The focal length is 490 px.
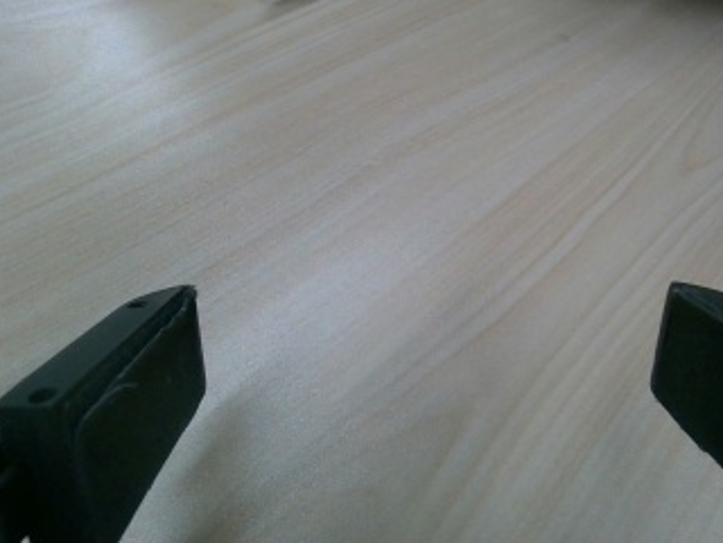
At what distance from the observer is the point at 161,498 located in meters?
0.11

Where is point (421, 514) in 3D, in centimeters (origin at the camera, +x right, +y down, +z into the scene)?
(1.4, 5.8, 11.5)

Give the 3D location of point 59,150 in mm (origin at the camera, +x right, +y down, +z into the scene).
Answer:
(-93, -37, 152)

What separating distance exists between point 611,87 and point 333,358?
0.17 metres

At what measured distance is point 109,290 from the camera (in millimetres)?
133

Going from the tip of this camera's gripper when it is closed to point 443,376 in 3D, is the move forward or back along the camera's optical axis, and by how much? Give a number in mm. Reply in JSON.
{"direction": "forward", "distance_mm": 20}

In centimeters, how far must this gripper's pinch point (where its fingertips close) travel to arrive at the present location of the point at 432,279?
3.6

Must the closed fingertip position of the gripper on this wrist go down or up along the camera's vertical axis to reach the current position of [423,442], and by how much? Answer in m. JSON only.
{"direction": "down", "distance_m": 0.037}

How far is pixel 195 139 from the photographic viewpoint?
0.529ft

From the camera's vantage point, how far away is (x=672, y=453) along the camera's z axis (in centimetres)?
13.0

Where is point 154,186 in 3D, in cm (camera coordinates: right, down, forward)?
(-6.3, -2.6, 15.0)

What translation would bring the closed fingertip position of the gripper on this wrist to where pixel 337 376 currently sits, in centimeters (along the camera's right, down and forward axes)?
(-2.1, 2.1, 1.7)

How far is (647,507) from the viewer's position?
0.12 metres

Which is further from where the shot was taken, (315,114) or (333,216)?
(315,114)

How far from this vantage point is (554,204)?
0.552 feet

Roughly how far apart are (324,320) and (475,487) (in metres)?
0.06

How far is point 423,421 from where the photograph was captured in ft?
0.41

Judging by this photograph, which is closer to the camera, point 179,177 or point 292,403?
point 292,403

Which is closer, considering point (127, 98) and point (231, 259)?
point (231, 259)

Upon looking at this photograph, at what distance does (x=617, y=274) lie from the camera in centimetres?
15.7

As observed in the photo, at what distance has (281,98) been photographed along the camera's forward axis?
175 mm

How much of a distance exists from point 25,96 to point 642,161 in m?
0.22

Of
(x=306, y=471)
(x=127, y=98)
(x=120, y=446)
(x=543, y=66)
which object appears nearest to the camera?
(x=120, y=446)

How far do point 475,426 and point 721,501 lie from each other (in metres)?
0.07

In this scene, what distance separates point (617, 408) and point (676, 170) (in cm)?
10.6

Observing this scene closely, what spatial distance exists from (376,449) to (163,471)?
0.05m

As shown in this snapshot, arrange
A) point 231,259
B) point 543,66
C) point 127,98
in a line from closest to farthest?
point 231,259, point 127,98, point 543,66
